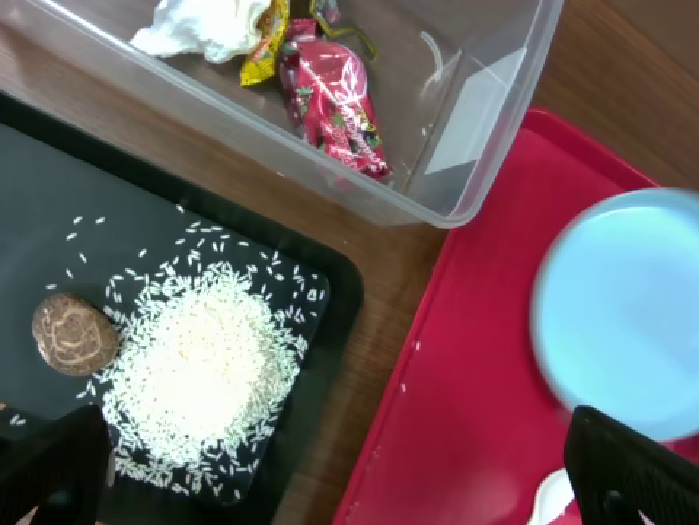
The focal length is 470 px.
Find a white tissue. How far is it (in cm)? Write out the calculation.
Pixel: (200, 26)
Edge pixels: (137, 32), (259, 32)
Size in the image = 259 - 137 = 122 px
Actual size ≈ 7.4 cm
Distance = focal length · actual size / size in the image = 470 · 7.4 / 122 = 28.5 cm
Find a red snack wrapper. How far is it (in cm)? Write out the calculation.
Pixel: (322, 72)
Edge pixels: (290, 111), (367, 92)
Size in the image = √((367 - 290)² + (111 - 92)²) = 79 px
Actual size ≈ 5.3 cm
Distance = focal length · actual size / size in the image = 470 · 5.3 / 79 = 31.5 cm
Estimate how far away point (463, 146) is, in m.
0.299
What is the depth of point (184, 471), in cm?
29.5
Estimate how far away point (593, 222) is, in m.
0.376
